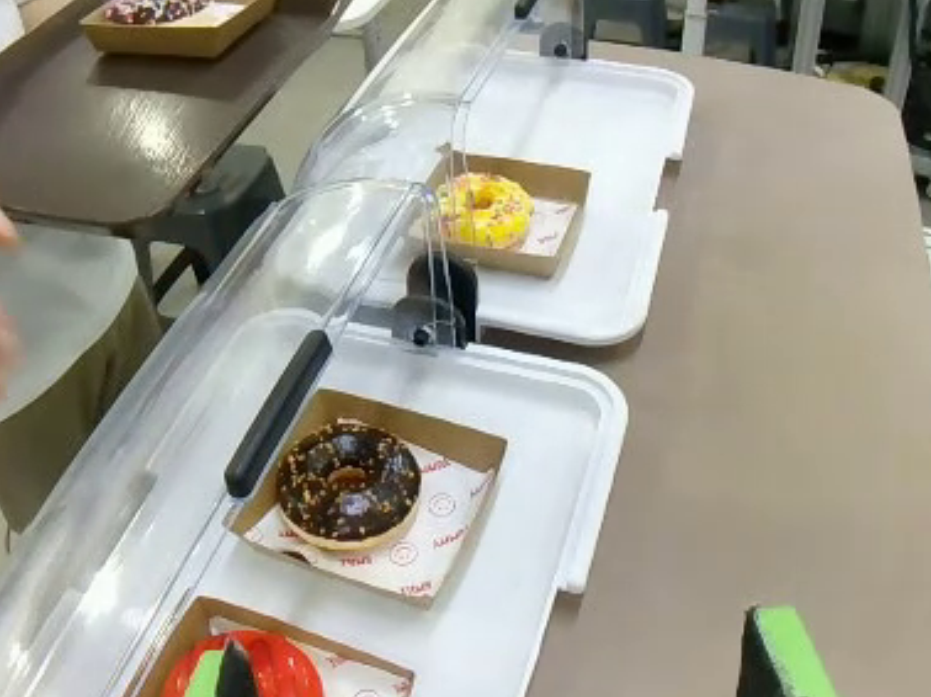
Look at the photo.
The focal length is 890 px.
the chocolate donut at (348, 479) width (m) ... 0.09
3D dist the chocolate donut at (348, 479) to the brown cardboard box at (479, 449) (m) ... 0.09
